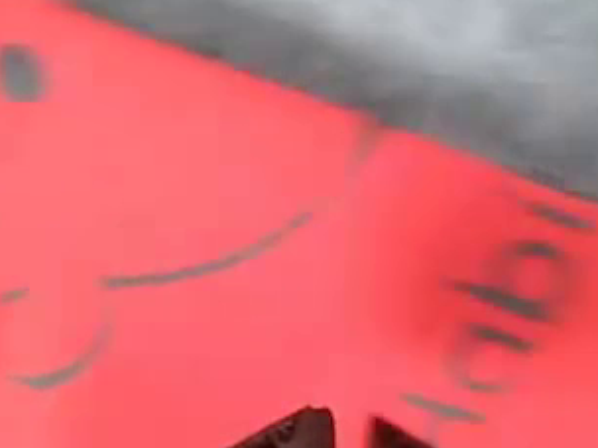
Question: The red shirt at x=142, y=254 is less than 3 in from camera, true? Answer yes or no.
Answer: No.

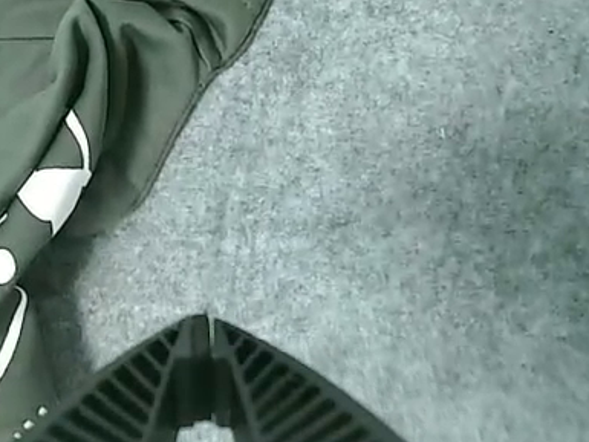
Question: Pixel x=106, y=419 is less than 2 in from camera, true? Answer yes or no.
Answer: No.

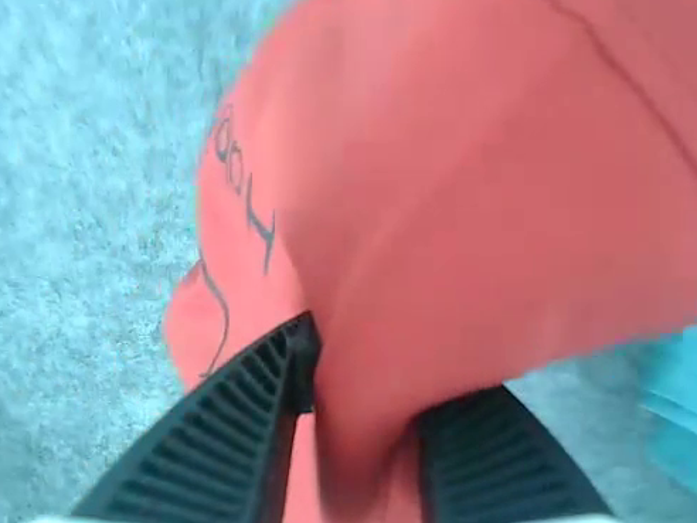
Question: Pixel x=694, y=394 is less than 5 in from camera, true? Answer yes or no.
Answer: No.

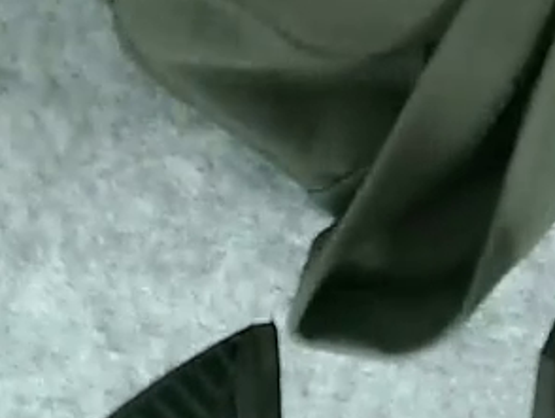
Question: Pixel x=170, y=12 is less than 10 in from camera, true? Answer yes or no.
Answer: Yes.

